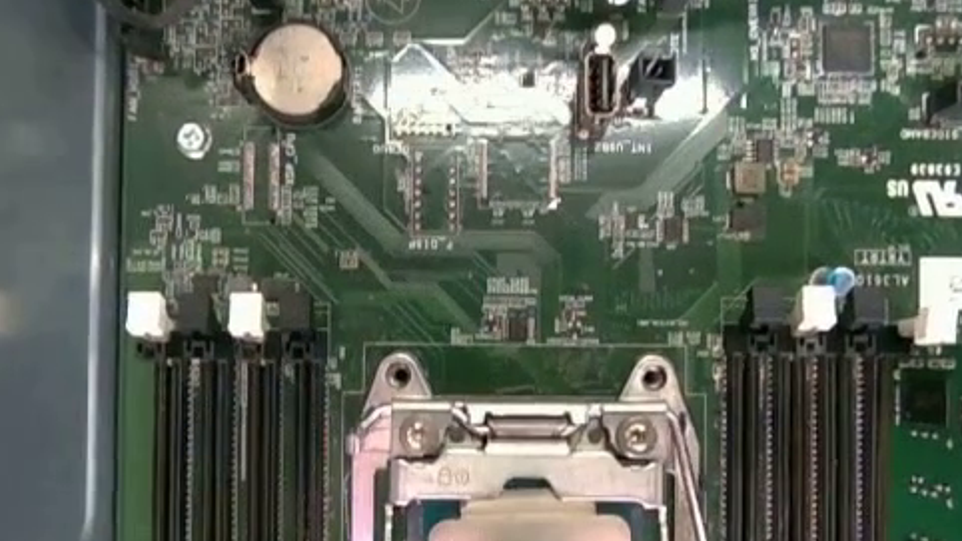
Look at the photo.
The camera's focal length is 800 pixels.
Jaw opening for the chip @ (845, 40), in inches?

0.4 in

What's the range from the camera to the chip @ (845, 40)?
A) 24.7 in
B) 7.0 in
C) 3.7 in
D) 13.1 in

B)

